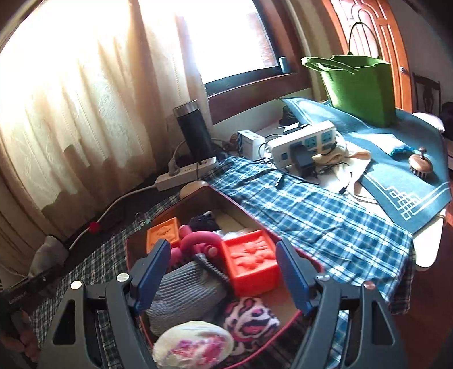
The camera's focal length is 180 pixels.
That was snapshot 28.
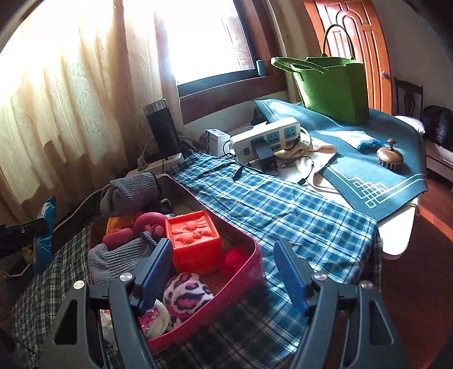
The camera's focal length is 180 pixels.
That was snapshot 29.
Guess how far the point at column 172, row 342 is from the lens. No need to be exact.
4 in
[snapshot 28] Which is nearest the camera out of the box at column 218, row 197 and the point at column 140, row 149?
the box at column 218, row 197
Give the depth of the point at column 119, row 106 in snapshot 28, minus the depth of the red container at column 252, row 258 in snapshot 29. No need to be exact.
10 in
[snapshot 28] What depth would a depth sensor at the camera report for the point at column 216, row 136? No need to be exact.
28 in
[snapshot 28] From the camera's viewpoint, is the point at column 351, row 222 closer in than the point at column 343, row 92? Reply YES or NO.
YES
